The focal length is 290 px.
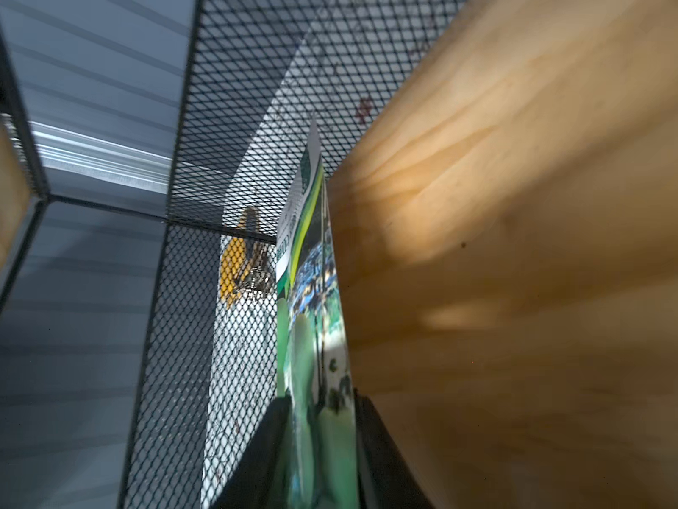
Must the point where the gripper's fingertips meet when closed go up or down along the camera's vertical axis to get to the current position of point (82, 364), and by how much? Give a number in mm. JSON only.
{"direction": "down", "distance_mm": 95}

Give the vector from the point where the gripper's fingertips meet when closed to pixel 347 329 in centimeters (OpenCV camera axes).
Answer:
(0.8, -1.7, 3.5)

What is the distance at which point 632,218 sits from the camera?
61 mm

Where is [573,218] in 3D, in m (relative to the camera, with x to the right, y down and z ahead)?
(0.054, -0.008, 0.069)

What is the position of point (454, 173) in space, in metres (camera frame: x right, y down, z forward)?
(0.038, -0.025, 0.096)

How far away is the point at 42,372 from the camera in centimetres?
35.7

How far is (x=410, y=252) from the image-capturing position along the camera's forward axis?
10.7 cm

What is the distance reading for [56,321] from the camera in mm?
380

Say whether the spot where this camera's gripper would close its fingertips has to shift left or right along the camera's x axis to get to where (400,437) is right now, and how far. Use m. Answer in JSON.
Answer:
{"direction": "right", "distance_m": 0.026}

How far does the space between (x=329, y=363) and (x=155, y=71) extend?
445 mm

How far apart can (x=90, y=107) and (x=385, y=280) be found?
529mm

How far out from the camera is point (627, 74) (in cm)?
6.4

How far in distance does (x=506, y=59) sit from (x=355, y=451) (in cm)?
11.0

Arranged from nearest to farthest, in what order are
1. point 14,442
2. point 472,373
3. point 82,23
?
1. point 472,373
2. point 82,23
3. point 14,442

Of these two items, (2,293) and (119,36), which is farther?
(119,36)

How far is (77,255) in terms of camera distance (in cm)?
42.0

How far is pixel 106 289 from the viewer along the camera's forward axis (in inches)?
16.82

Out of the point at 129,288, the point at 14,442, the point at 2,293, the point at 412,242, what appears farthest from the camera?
the point at 129,288

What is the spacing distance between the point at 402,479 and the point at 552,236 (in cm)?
6.3

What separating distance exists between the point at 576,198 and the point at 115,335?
541mm

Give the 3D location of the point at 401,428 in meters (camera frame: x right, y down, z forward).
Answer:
(0.021, 0.056, 0.101)

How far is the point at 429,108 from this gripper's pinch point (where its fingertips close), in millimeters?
109

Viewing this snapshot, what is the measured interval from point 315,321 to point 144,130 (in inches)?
20.37

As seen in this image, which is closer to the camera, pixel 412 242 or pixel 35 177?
pixel 412 242

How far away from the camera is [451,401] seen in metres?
0.087

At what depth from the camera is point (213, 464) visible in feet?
1.131

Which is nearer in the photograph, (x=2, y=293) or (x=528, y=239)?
(x=528, y=239)
